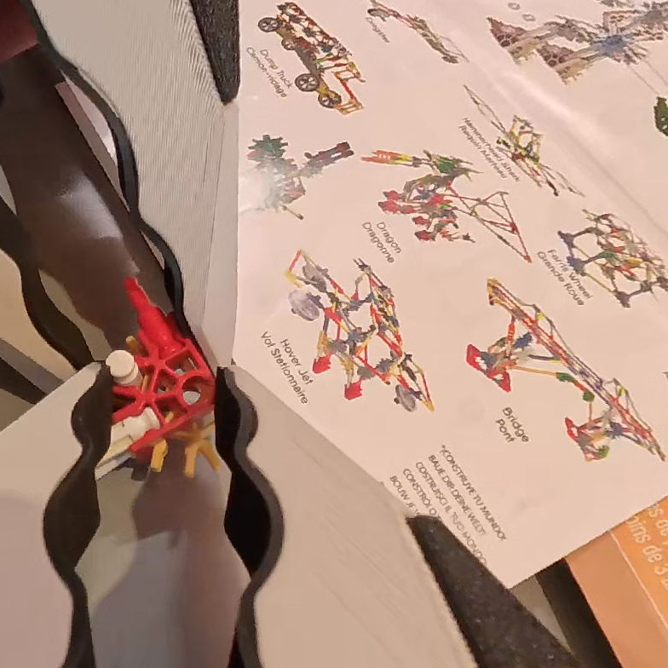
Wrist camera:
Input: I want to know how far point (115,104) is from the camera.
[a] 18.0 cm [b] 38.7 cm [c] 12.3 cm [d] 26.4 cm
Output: c
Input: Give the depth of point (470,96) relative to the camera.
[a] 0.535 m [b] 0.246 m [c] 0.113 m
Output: b
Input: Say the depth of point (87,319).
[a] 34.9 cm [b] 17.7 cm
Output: b
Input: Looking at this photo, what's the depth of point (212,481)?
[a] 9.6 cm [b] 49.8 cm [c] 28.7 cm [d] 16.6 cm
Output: d
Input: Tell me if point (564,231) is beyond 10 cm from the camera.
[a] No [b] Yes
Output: b
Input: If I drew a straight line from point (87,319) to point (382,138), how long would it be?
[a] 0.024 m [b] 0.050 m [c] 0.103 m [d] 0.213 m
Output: c
